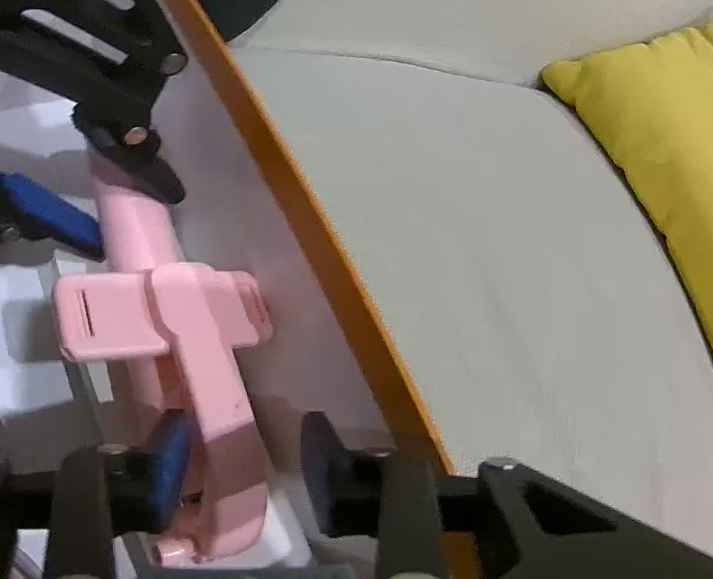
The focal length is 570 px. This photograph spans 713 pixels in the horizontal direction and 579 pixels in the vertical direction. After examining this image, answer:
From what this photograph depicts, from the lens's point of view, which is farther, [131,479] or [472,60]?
[472,60]

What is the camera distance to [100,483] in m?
0.08

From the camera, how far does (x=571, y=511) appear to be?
78 millimetres

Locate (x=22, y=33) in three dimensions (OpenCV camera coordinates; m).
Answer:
(-0.091, -0.074, 0.127)

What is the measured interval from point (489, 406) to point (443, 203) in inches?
5.70

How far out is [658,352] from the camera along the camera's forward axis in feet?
1.35

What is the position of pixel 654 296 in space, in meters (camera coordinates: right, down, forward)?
(0.262, 0.005, 0.446)

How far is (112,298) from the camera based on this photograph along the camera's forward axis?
163 mm

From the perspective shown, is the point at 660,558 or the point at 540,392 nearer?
the point at 660,558

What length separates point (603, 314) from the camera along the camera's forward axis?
399mm

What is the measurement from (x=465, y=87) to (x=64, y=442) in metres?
0.45

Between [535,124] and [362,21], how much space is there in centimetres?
18.9

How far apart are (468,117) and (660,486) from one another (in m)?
0.33

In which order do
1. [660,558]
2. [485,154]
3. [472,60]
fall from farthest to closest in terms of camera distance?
[472,60], [485,154], [660,558]

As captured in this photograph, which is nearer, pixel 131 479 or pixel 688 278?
pixel 131 479

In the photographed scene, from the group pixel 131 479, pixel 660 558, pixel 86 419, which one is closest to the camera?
pixel 660 558

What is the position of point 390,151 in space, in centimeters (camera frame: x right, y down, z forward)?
(2.5, -9.6, 39.1)

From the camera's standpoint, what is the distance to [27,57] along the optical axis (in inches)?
5.13

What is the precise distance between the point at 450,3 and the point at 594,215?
249 mm

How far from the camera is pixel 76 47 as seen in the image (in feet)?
0.49

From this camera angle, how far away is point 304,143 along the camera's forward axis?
1.175 ft

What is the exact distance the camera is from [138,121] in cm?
17.9

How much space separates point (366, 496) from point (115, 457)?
0.04m
